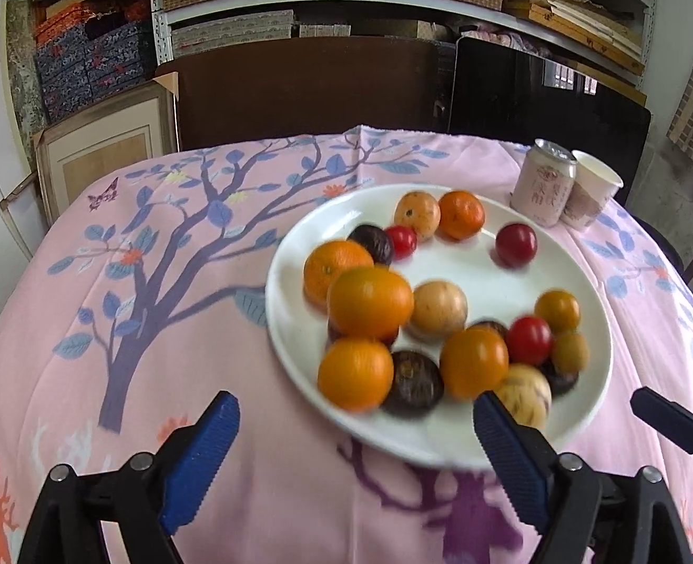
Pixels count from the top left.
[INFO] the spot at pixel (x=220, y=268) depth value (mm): 256
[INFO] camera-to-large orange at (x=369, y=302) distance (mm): 147
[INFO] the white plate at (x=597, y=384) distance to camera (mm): 155
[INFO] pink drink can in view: true
